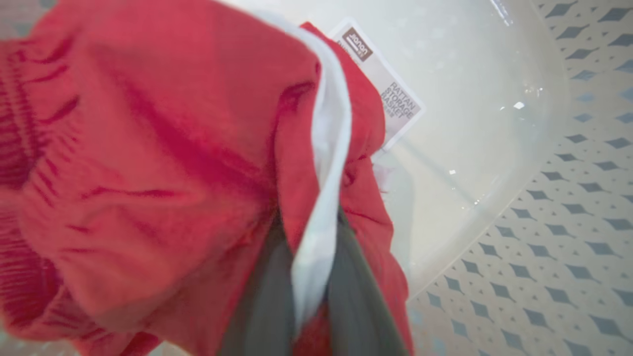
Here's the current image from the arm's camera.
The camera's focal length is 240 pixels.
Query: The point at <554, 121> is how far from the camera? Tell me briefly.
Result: The scene depth at the point at <554, 121> is 120 millimetres.
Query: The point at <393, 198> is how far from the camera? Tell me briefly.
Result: The scene depth at the point at <393, 198> is 140 millimetres.
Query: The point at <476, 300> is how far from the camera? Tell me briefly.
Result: The scene depth at the point at <476, 300> is 105 millimetres.
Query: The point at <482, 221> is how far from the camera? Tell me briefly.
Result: The scene depth at the point at <482, 221> is 127 millimetres.
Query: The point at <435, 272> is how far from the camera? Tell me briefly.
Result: The scene depth at the point at <435, 272> is 128 millimetres.
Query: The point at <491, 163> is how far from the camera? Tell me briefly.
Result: The scene depth at the point at <491, 163> is 135 millimetres.
